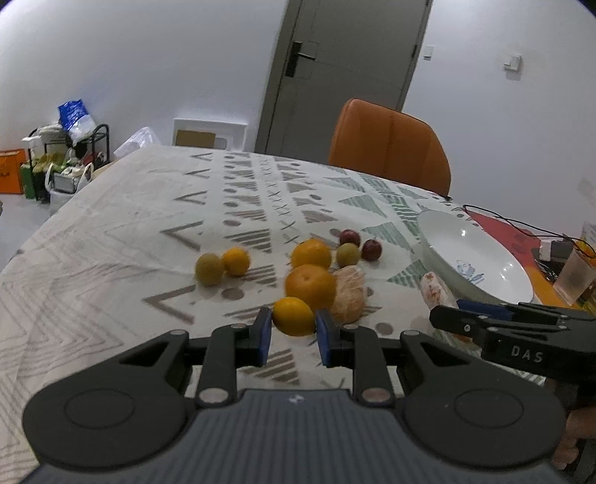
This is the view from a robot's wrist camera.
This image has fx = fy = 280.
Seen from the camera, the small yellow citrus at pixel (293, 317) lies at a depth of 0.144 m.
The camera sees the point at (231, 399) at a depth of 0.059 m.
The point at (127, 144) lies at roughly 1.298 m from the camera.
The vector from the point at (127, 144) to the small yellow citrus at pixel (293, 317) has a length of 1.635 m.
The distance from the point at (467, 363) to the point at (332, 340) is 0.053 m.
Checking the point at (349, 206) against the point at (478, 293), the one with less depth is the point at (478, 293).
